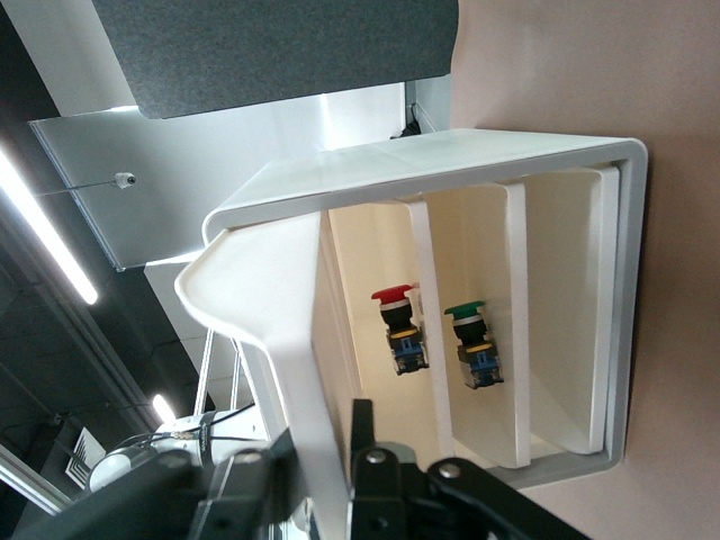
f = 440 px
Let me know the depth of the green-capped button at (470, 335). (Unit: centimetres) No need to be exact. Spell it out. forty centimetres
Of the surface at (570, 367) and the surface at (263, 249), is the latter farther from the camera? no
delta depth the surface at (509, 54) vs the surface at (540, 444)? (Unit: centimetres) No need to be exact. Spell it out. six centimetres
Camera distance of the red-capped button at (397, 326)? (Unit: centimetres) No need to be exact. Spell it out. forty centimetres
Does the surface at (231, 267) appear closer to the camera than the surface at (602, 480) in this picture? yes
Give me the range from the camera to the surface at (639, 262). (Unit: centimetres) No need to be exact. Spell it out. thirty-one centimetres
